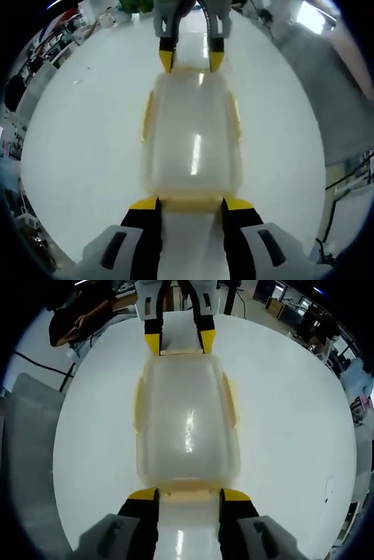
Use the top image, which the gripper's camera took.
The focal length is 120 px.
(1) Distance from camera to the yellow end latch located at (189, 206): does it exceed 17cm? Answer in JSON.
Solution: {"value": false}
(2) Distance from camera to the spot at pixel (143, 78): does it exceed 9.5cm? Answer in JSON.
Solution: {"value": true}
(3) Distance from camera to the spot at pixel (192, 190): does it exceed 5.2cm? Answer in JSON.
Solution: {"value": true}
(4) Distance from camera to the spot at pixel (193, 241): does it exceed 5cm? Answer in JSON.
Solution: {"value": true}
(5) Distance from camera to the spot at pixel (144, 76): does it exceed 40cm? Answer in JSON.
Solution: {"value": false}
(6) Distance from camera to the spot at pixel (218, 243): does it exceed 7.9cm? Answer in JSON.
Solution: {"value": true}
